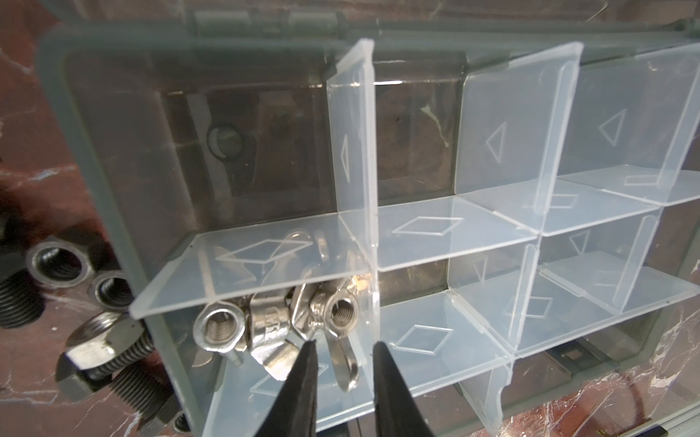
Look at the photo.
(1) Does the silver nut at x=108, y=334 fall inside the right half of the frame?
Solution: no
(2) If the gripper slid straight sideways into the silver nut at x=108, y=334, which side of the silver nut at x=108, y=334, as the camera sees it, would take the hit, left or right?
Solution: right
